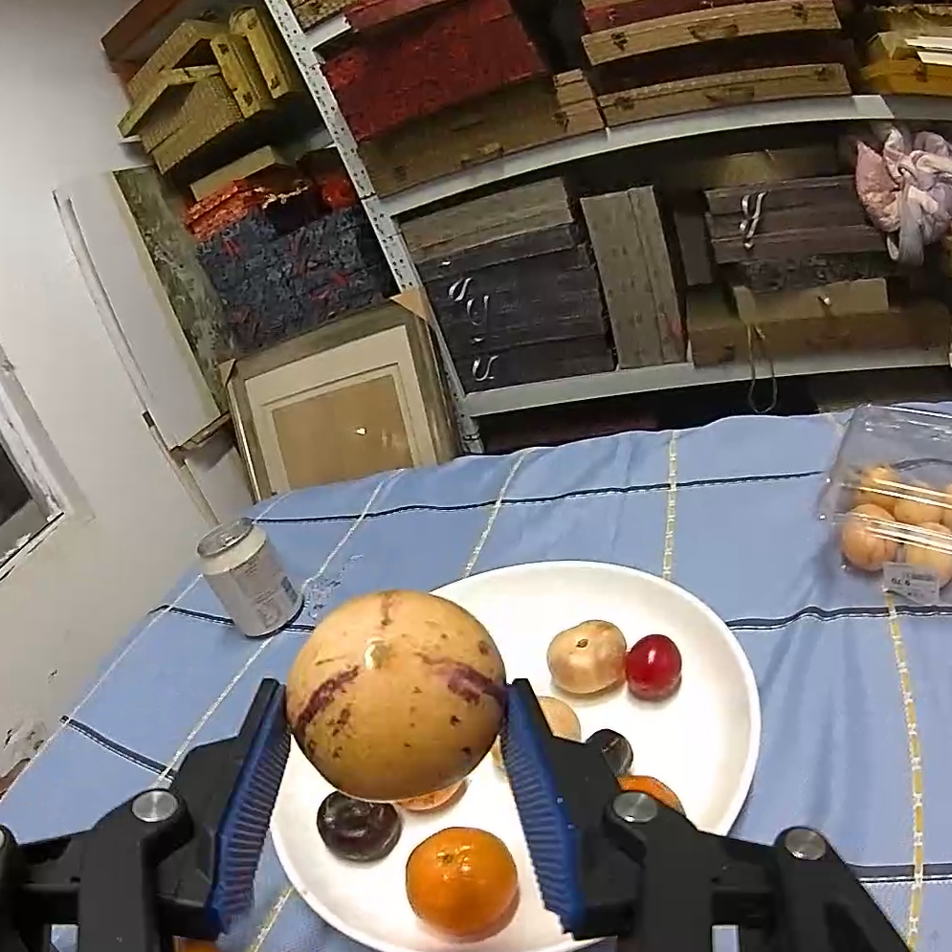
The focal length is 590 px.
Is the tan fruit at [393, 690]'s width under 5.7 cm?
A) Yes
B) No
A
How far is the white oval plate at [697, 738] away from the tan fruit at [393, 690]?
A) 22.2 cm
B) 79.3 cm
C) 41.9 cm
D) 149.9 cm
A
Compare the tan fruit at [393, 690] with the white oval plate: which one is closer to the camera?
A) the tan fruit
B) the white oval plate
A
